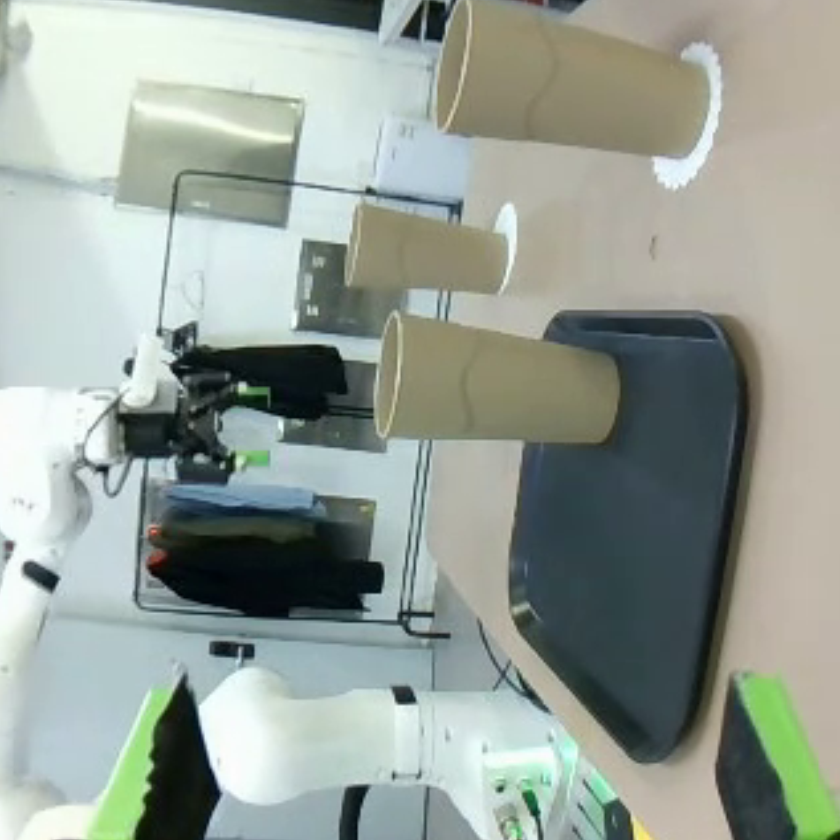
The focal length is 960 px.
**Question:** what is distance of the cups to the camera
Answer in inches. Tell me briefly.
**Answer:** About 20.8 inches from the camera.

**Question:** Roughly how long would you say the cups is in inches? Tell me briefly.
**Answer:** around 6.6 inches

